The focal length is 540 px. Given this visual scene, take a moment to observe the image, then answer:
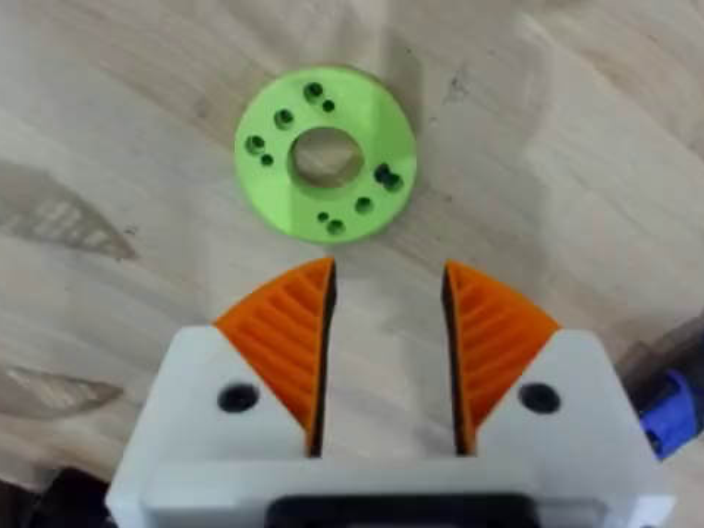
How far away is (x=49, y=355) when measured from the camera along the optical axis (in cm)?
34.4

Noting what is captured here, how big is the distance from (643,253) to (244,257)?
0.743 ft

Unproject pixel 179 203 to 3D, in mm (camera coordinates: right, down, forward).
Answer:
(-92, -33, 291)

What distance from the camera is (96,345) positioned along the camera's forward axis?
33.9 centimetres

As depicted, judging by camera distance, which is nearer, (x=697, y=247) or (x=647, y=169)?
(x=647, y=169)

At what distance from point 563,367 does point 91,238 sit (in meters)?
0.26

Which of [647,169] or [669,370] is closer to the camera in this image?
[647,169]

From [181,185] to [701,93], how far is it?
0.877 feet

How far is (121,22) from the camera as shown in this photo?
0.814 feet

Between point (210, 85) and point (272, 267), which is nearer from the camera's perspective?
point (210, 85)

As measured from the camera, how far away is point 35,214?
0.30 m

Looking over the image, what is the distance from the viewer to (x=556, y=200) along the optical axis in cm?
28.4

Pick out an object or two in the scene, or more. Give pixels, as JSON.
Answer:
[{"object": "lime-green ring", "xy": [326, 151]}]

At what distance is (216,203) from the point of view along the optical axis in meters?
0.29

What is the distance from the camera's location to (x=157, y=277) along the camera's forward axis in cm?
31.4

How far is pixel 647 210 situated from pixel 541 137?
76 millimetres

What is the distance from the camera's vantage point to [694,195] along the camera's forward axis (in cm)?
28.1

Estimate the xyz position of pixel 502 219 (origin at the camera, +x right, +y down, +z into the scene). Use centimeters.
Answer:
(8.3, -2.5, 29.1)
